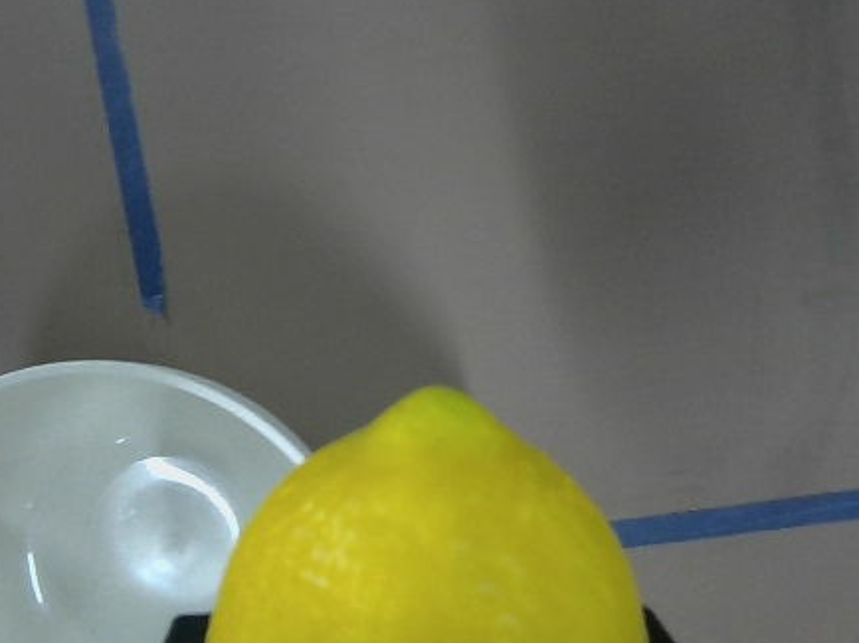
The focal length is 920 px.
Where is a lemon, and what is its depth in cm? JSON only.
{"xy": [426, 630], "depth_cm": 12.0}
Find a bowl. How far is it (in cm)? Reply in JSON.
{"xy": [62, 511], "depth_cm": 31.7}
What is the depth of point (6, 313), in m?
0.32
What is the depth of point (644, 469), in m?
0.30
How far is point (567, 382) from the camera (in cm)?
30.1
